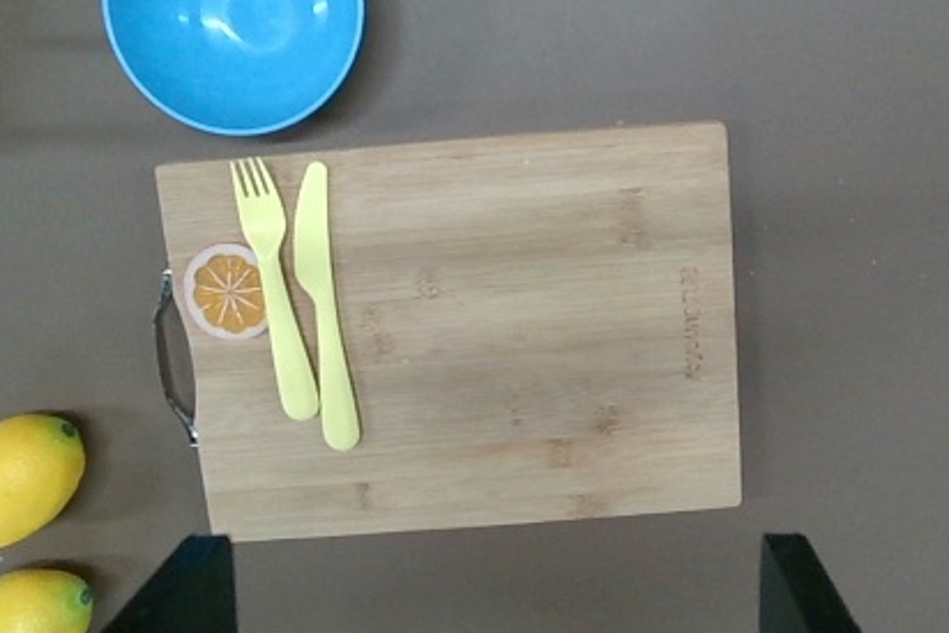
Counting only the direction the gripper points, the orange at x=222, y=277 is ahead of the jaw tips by 35.6 centimetres.
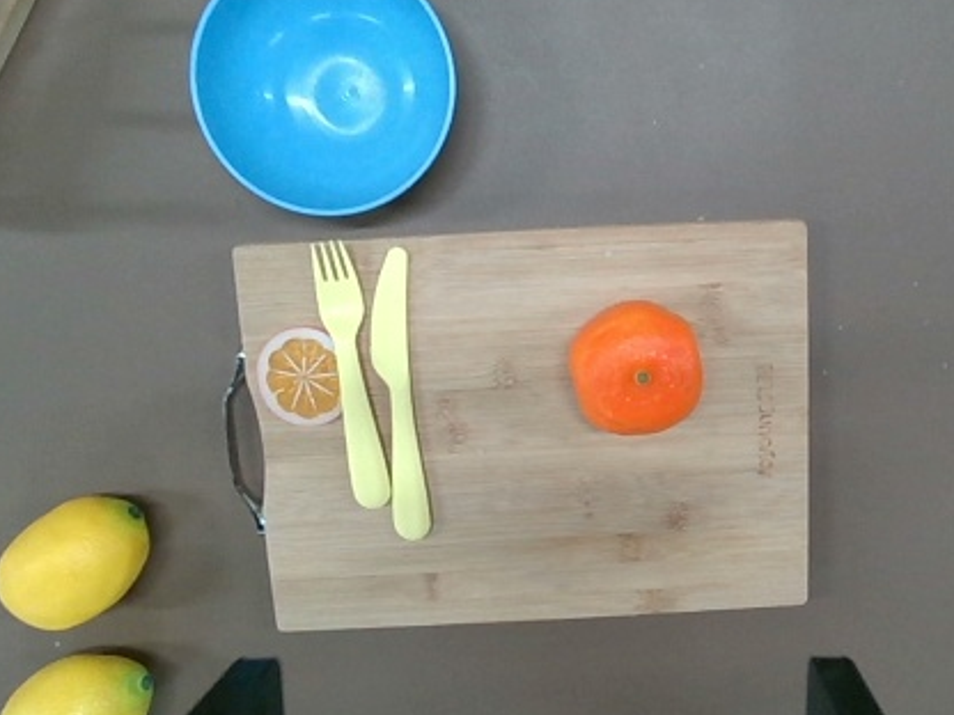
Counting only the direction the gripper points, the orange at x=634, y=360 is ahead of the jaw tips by 30.2 centimetres.
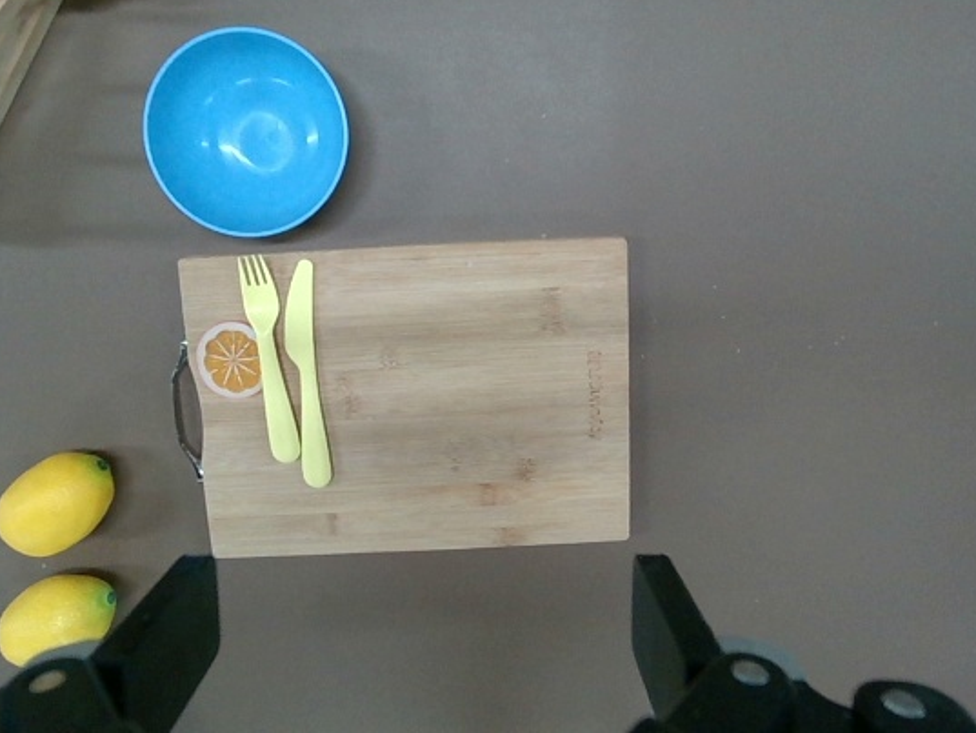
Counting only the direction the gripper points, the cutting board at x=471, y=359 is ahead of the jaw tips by 36.3 centimetres.
